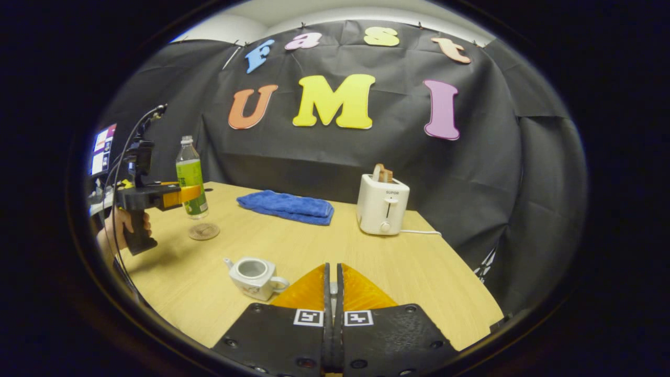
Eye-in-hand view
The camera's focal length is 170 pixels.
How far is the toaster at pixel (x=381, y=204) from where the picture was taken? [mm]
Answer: 442 mm
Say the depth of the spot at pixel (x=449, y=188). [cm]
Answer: 58.1 cm
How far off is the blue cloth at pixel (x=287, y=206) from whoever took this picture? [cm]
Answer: 56.8 cm
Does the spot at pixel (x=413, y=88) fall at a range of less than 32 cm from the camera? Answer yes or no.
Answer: No
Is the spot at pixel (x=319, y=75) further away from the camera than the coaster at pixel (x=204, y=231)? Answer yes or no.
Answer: Yes
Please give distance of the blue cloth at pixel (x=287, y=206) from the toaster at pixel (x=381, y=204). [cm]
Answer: 32.3 cm
